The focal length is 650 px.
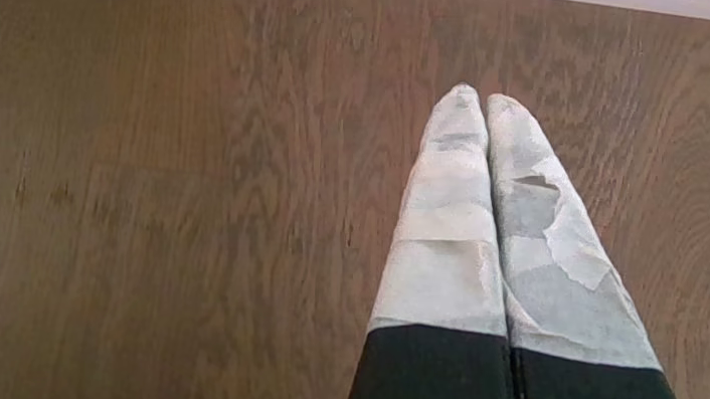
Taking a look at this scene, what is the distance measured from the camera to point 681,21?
594mm

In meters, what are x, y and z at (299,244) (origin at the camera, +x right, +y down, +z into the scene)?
(-0.050, 0.041, 0.619)

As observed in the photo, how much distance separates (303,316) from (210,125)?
0.20 m

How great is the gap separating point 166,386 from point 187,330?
0.05m

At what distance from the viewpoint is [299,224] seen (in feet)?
2.03

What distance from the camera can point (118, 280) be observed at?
2.063 feet

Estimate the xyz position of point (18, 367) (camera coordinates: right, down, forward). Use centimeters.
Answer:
(-30.3, 15.1, 63.2)

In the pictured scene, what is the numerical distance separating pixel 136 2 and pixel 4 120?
16.6 cm

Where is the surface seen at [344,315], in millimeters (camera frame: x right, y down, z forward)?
(-8, 106, 615)

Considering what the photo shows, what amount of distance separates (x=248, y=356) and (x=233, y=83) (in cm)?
25.5

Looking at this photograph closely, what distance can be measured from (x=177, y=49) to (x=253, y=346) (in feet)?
0.95

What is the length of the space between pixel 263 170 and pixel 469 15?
0.25m

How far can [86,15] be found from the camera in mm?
640

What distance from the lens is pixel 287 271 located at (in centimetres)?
61.9

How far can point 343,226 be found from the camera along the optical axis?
0.62m

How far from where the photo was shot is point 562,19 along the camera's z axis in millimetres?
605

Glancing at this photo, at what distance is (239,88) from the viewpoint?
0.63 meters

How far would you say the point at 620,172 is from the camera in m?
0.60
